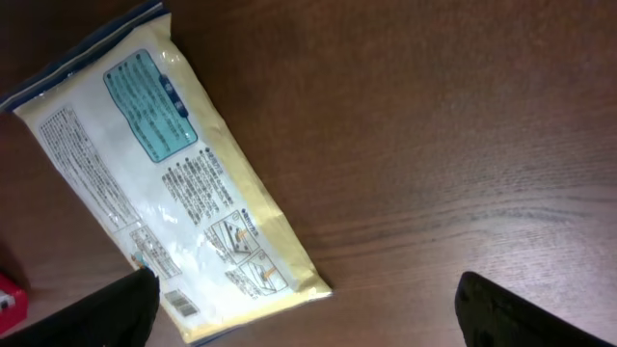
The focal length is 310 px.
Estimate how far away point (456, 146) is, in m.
0.201
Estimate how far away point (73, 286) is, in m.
0.271
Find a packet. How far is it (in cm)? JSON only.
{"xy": [117, 111], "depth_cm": 18.9}
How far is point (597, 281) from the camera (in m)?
0.208
